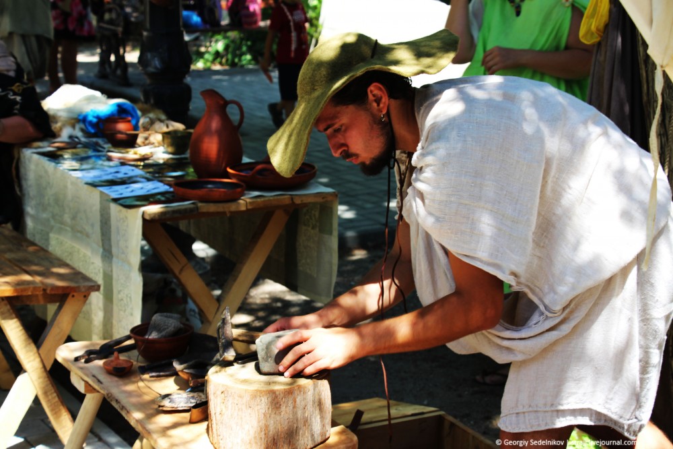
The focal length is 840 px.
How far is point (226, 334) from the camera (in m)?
2.394
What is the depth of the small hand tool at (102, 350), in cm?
268.8
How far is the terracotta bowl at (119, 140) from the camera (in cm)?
467.2
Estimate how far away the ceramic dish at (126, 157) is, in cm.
448.4
